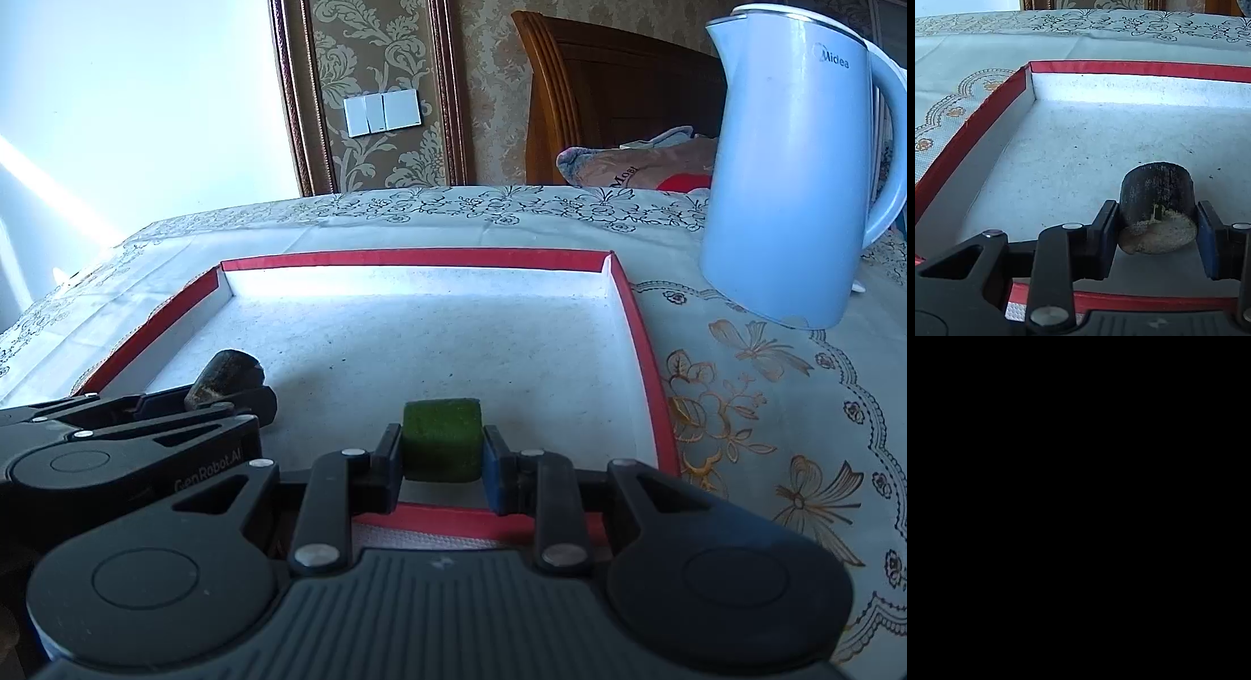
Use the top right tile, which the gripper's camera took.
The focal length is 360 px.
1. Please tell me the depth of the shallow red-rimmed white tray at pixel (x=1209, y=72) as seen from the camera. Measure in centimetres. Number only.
25.7
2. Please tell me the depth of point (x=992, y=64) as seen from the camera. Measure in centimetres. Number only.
37.8
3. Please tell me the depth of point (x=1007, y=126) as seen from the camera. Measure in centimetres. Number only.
25.5
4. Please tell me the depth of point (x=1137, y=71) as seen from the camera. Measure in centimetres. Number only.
26.9
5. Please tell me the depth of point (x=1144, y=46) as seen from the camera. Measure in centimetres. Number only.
38.1
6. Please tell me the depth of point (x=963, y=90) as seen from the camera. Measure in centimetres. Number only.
33.3
